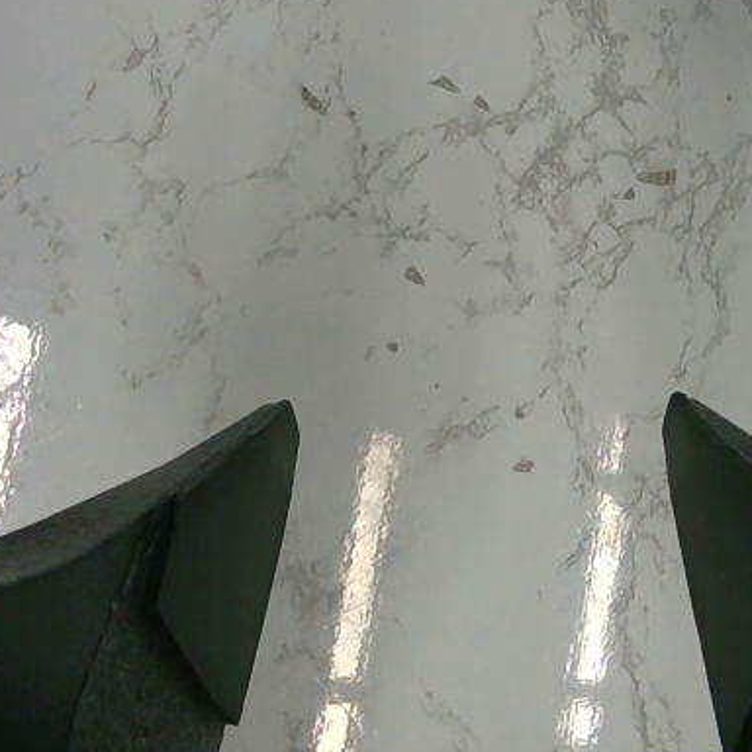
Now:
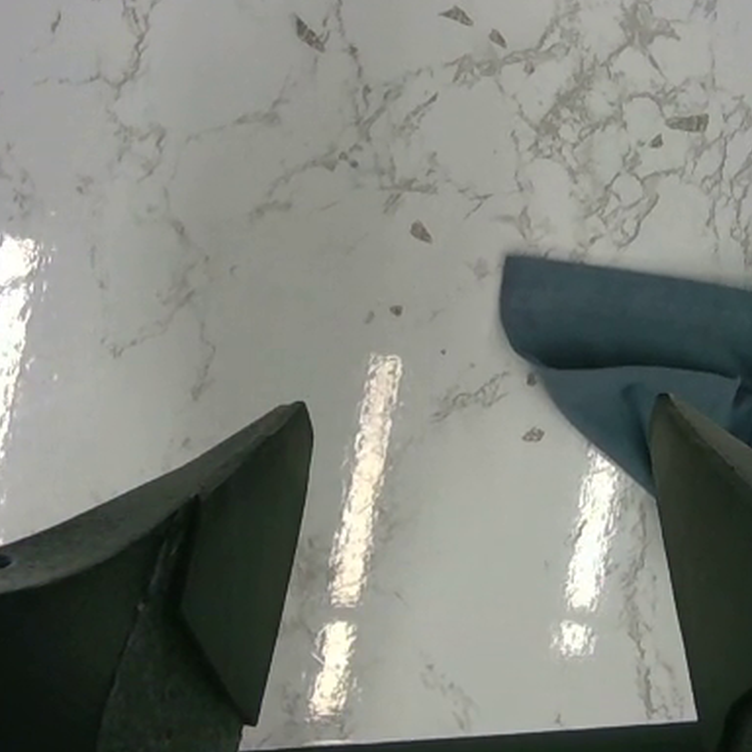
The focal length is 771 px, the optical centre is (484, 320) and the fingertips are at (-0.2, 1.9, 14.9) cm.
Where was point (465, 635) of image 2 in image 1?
[462, 663]
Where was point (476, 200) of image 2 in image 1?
[465, 247]
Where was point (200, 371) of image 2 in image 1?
[211, 402]
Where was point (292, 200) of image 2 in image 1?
[297, 247]
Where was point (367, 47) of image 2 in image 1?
[364, 112]
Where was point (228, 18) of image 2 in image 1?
[241, 87]
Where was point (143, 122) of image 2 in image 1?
[165, 177]
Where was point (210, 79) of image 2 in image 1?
[225, 139]
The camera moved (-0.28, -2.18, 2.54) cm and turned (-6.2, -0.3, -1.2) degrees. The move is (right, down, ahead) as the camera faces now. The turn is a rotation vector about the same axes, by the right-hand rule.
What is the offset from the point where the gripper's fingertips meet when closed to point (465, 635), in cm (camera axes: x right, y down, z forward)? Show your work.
Same point in image 1: (462, 663)
Lens distortion: small
Corrected for the turn = (462, 663) rotated by (6.2, 0.3, 1.2) degrees = (461, 567)
Parallax in y = 567 - 635 = -68 px
Pixels from centre = 567 - 320 = 247 px
Depth = (focal length · move down - pixels from centre · move ahead) / parallax = (771 · (-2.18) - 247 · 2.54) / (-68) = (-1680.78 - 627.38) / (-68) = -2308.16 / (-68) = 33.9 cm
Right of the camera = (x - centre x) · depth / focal length = (465 - 484) · 33.9 / 771 = -0.8 cm
Down from the camera = (y - centre y) · depth / focal length = (635 - 320) · 33.9 / 771 = 13.9 cm
Offset = (right, down, depth) - fingertips = (-0.8, 13.9, 33.9) - (-0.2, 1.9, 14.9) = (-0.6, 12.0, 19.0) cm
Between the fingers? no
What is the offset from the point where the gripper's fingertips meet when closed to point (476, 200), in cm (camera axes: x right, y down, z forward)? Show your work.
Same point in image 1: (465, 247)
Lens distortion: small
Corrected for the turn = (465, 247) rotated by (6.2, 0.3, 1.2) degrees = (471, 161)
Parallax in y = 161 - 200 = -39 px
Pixels from centre = 161 - 320 = -159 px
Depth = (focal length · move down - pixels from centre · move ahead) / parallax = (771 · (-2.18) - (-159) · 2.54) / (-39) = (-1680.78 - (-403.86)) / (-39) = -1276.92 / (-39) = 32.7 cm
Right of the camera = (x - centre x) · depth / focal length = (476 - 484) · 32.7 / 771 = -0.3 cm
Down from the camera = (y - centre y) · depth / focal length = (200 - 320) · 32.7 / 771 = -5.1 cm
Offset = (right, down, depth) - fingertips = (-0.3, -5.1, 32.7) - (-0.2, 1.9, 14.9) = (-0.1, -7.0, 17.8) cm
Between the fingers? no
